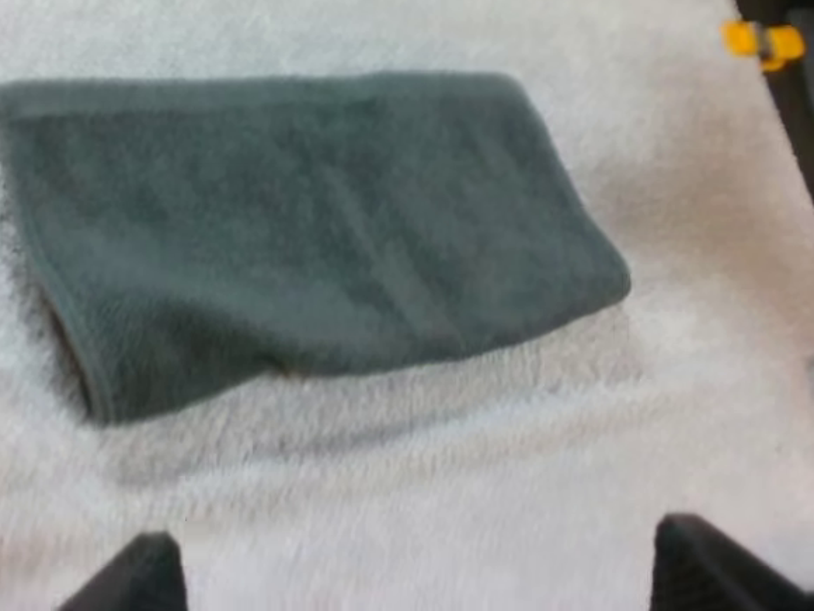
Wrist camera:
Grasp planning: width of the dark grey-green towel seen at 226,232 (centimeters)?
12.7 centimeters
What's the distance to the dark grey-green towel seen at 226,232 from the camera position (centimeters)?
32.7 centimeters
